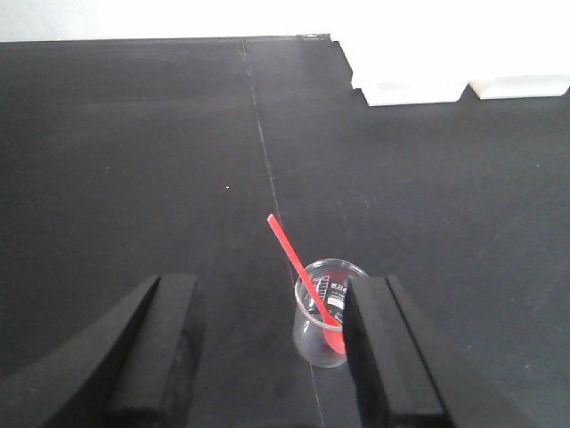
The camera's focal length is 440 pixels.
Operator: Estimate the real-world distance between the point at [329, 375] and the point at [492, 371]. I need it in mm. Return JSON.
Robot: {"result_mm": 133}
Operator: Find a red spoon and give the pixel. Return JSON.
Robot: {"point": [299, 265]}
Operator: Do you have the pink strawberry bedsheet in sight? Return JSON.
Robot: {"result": false}
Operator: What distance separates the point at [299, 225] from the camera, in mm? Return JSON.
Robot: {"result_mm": 449}
